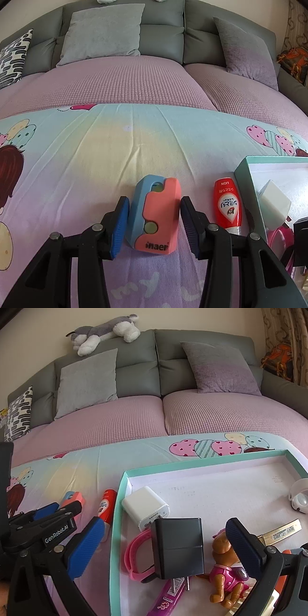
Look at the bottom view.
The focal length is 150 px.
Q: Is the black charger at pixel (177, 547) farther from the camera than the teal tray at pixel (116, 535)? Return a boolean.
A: False
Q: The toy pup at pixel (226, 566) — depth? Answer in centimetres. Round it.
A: About 9 centimetres
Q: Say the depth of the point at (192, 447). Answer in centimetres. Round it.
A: About 28 centimetres
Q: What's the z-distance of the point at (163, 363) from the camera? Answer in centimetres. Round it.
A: About 77 centimetres
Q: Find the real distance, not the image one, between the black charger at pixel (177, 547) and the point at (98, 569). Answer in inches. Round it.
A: About 4 inches
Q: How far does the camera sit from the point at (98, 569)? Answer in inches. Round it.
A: About 5 inches
